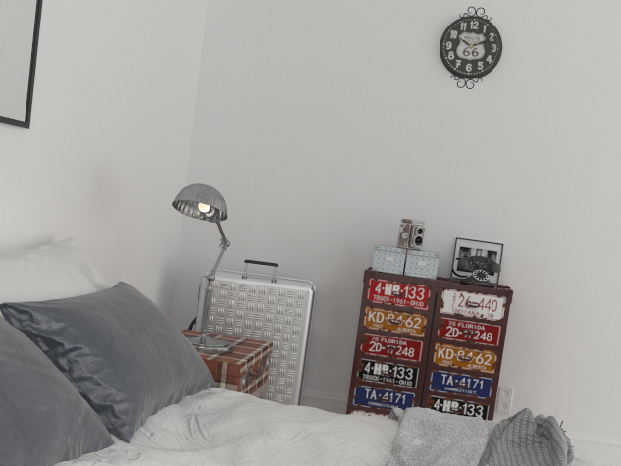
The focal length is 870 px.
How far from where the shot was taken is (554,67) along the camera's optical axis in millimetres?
4547

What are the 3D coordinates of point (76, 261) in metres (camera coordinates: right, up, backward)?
(-0.78, -0.10, -2.95)

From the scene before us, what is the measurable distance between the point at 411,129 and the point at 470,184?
0.43 meters

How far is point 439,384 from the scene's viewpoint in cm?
438

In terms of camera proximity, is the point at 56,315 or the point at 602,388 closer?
the point at 56,315

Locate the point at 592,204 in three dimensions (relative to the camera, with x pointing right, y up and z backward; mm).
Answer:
(1477, 149, -4525)

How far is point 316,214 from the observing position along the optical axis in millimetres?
4753

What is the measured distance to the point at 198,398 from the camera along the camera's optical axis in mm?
2847

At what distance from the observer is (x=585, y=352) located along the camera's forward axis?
4539 mm

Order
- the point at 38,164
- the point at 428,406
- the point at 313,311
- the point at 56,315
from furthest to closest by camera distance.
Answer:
the point at 313,311
the point at 428,406
the point at 38,164
the point at 56,315

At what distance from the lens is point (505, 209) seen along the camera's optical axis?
15.1 ft

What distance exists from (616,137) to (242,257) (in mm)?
2089

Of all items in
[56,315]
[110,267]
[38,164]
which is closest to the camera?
[56,315]

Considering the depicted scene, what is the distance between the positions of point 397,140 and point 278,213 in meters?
0.76

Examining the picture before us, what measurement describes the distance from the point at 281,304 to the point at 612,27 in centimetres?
223

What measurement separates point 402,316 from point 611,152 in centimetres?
139

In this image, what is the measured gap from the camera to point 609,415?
4523mm

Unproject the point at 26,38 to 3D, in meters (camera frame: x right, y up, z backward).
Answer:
(-0.93, 0.64, -2.93)

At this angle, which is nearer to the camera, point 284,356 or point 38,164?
point 38,164

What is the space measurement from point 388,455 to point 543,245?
2.40 metres

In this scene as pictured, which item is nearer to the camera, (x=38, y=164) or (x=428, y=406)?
(x=38, y=164)

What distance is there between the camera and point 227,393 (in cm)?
301

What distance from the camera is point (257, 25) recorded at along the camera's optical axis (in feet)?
15.7
